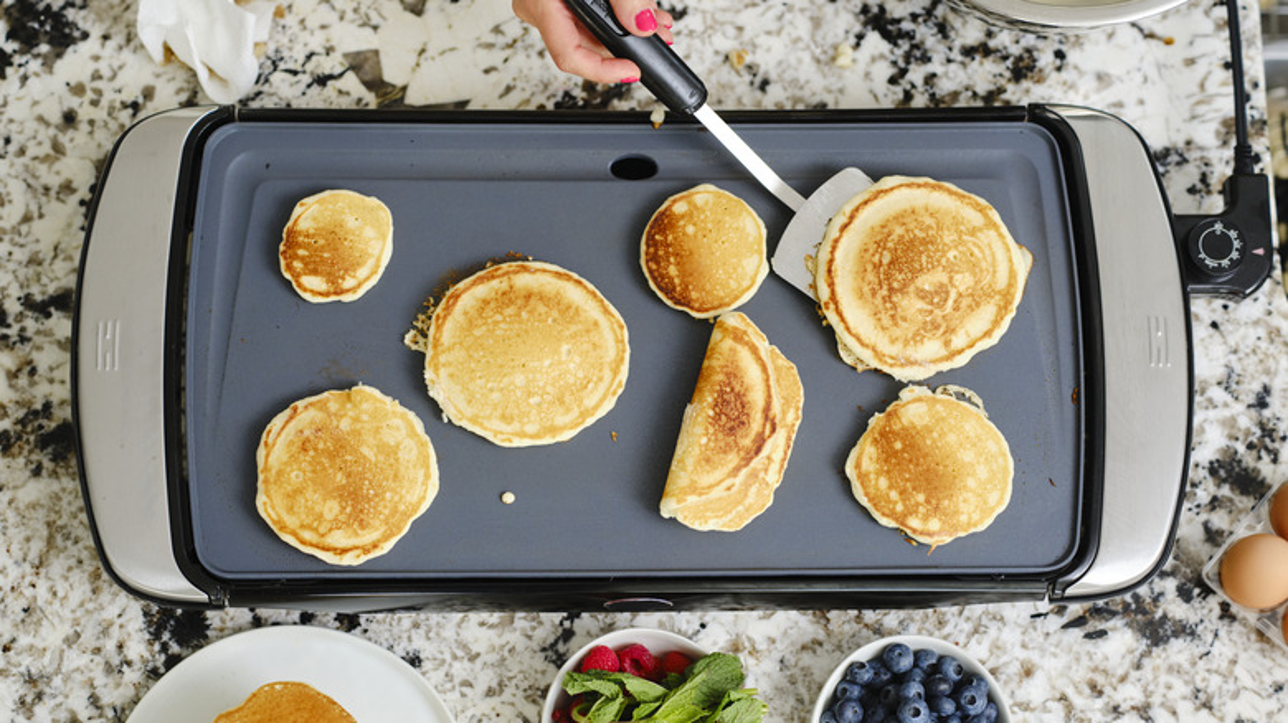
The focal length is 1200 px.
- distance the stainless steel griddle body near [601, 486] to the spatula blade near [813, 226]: 8 inches
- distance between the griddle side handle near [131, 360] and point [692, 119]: 14 inches
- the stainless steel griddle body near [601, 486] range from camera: 27 inches
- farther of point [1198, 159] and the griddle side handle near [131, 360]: Point [1198, 159]
